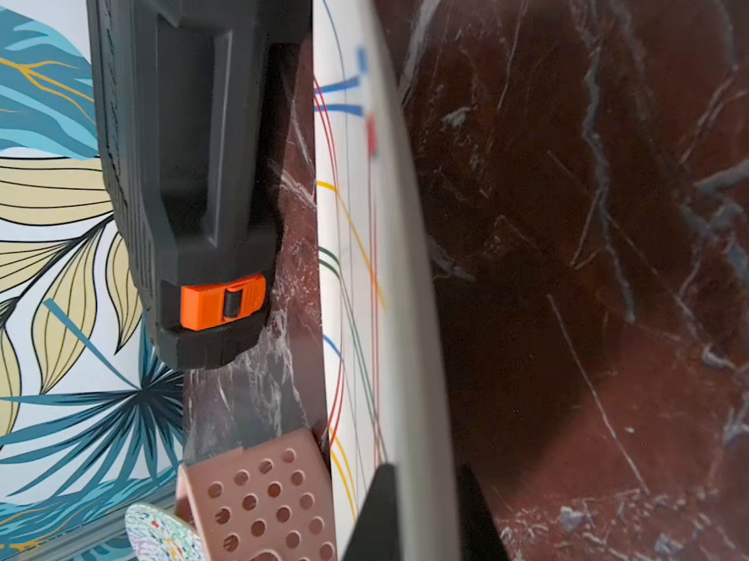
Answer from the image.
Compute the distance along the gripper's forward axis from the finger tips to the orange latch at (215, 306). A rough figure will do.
7 inches
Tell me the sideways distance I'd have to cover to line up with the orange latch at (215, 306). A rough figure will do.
left by 6 inches
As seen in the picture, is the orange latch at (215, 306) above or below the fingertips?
above
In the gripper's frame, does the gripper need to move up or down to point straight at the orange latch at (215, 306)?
down
